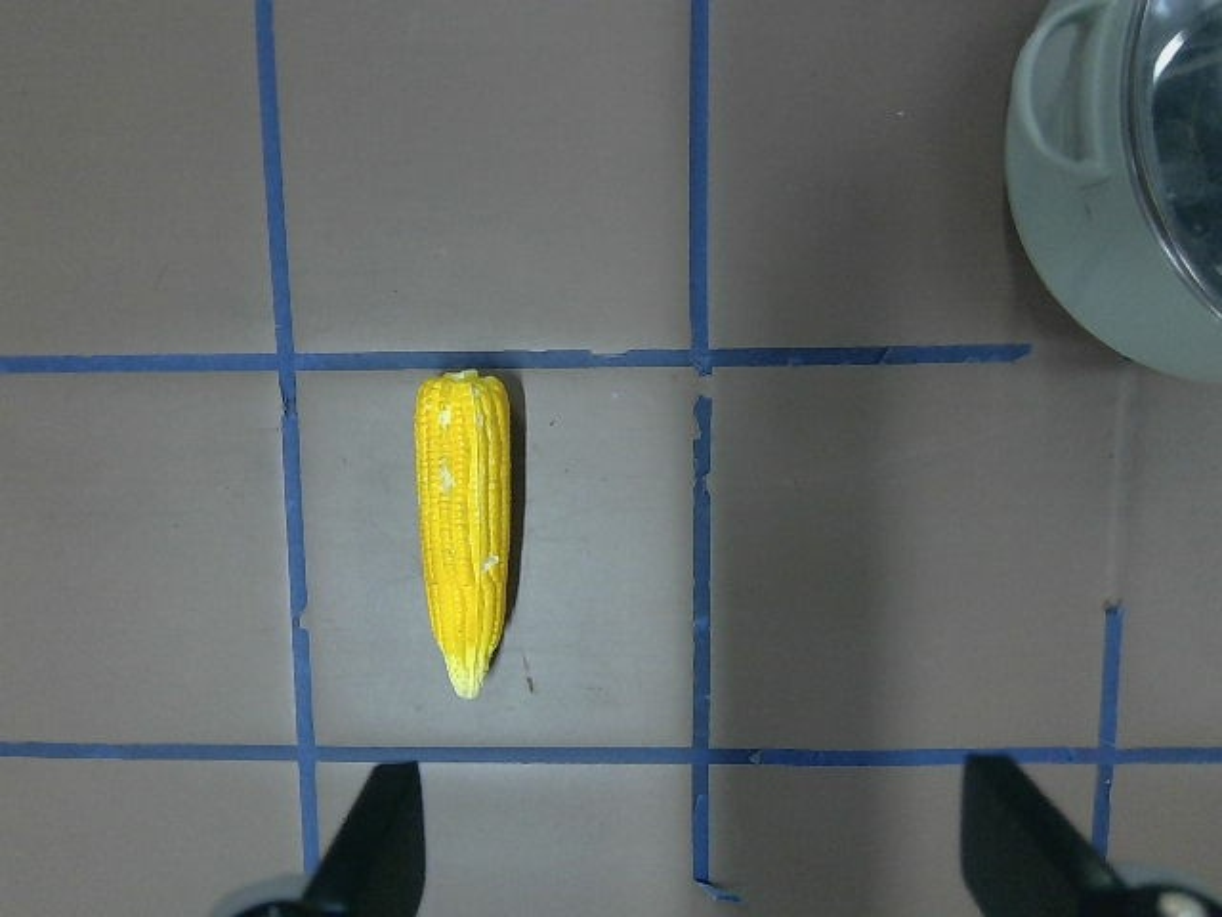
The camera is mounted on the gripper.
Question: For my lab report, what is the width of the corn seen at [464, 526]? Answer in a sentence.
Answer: I'd put it at 4.7 cm.

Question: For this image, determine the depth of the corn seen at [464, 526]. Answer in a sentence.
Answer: The camera is 47.2 cm from the corn seen at [464, 526].

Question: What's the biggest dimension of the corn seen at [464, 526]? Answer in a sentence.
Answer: That's around 18.2 cm.

